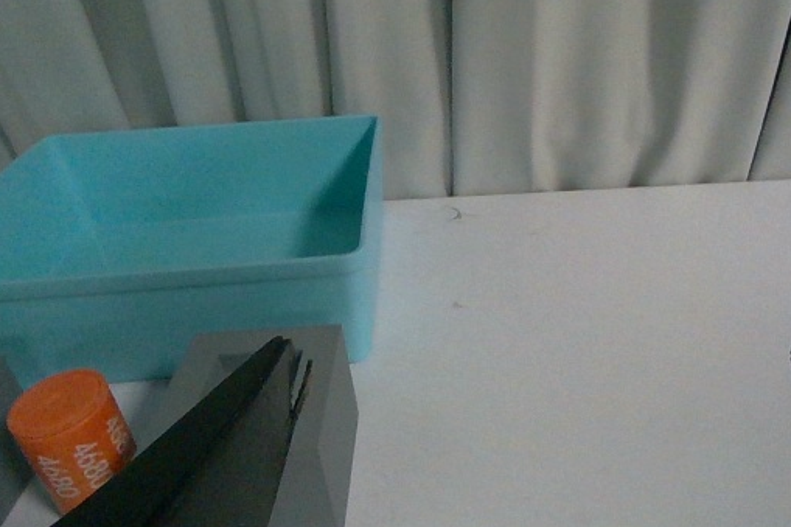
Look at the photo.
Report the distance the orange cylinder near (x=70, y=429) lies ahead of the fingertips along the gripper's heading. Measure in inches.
5.7 in

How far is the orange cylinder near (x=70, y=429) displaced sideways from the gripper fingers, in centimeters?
22.0 cm left

